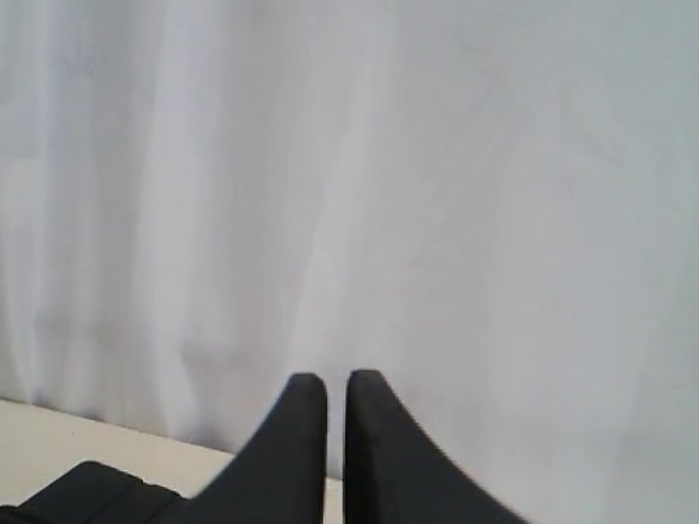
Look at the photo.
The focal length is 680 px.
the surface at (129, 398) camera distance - 773 mm
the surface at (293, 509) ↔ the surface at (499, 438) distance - 646 mm
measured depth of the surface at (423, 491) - 78 mm
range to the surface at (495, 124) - 626 mm
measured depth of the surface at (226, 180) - 694 mm
